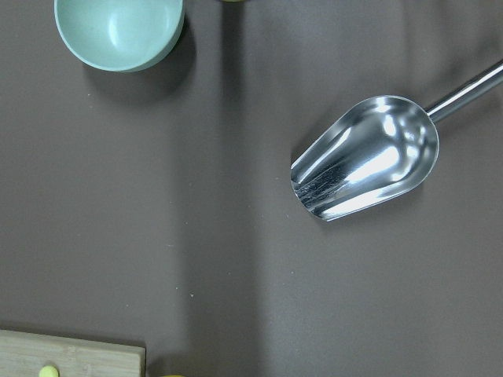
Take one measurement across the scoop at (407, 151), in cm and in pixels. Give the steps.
Real span ≈ 8.9 cm
Endpoints: (386, 96), (420, 182)
Span in pixels = √((420 - 386)² + (182 - 96)²) = 92 px
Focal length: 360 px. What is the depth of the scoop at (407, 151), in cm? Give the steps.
Depth = focal length × real span / span in pixels = 360 × 8.9 / 92 = 34.8 cm
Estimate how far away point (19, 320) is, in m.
0.45
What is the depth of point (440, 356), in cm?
38.6
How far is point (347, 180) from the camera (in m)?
0.38
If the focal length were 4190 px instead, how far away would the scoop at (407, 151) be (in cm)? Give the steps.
Depth = focal length × real span / span in pixels = 4190 × 8.9 / 92 = 405.3 cm
